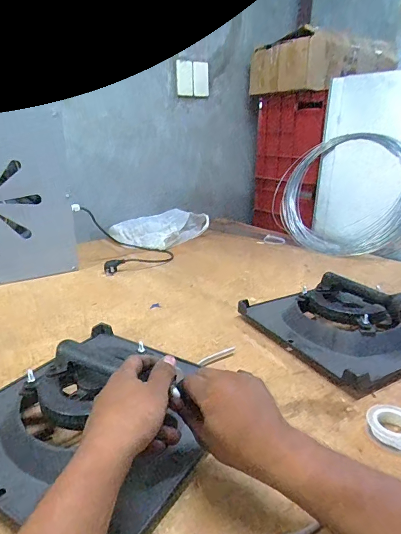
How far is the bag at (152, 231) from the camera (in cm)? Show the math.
Endpoints: (114, 238), (208, 216)
Actual span ≈ 34.7 cm
Span in the image = √((208 − 114)² + (238 − 216)²) = 97 px
Focal length ≈ 370 px
Depth = focal length × actual span ÷ span in the image = 370 × 34.7 ÷ 97 = 132.4 cm
